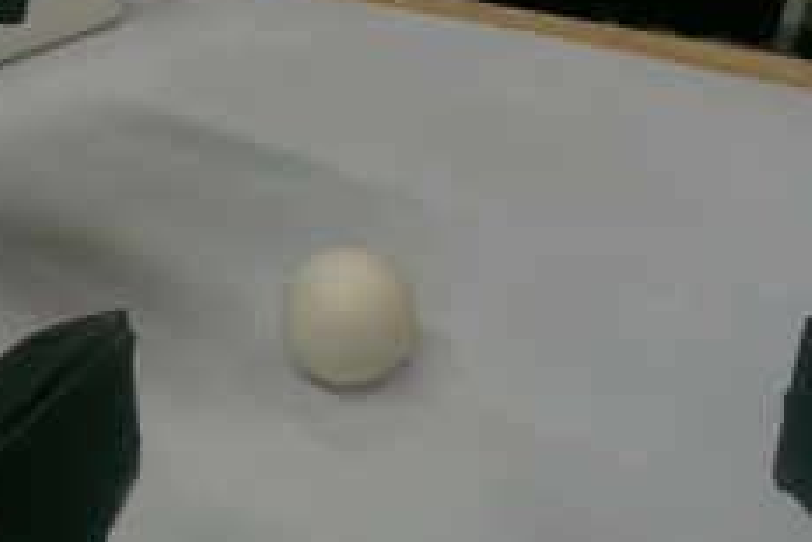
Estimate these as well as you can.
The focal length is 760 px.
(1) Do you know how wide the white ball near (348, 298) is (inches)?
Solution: Looks like 1.5 inches.
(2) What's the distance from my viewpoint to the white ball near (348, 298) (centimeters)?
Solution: It's roughly 20.4 centimeters from the lens.
